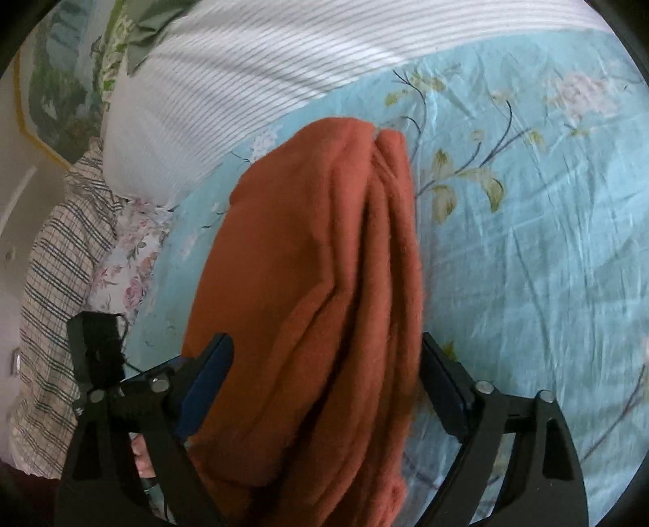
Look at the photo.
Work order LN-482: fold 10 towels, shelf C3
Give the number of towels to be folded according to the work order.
10 towels

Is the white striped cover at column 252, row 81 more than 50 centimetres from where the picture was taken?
No

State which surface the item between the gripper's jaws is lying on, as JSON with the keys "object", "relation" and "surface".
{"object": "orange cloth", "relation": "on", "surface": "light blue floral sheet"}

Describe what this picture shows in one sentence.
A black two-jawed gripper is positioned around a folded orange cloth on a light blue floral sheet, with a white striped fabric, a checked cloth and part of a framed picture in the background.

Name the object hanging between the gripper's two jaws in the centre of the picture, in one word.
Towel

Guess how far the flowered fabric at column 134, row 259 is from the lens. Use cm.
57.2

